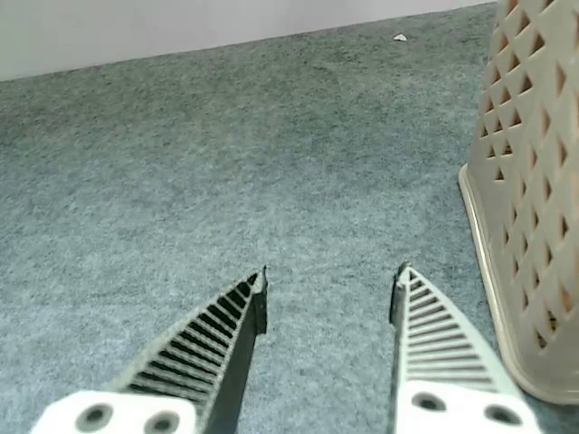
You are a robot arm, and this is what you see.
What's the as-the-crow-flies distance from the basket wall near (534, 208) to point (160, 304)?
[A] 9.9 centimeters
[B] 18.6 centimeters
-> B
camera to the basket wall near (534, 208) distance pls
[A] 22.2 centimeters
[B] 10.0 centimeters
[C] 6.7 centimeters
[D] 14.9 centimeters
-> D
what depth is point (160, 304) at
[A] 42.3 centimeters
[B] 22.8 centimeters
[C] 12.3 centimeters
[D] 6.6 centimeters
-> B
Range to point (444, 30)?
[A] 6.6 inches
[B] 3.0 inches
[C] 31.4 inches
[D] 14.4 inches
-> D
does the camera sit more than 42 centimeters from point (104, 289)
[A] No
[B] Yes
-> A
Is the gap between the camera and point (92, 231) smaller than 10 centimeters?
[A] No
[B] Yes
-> A
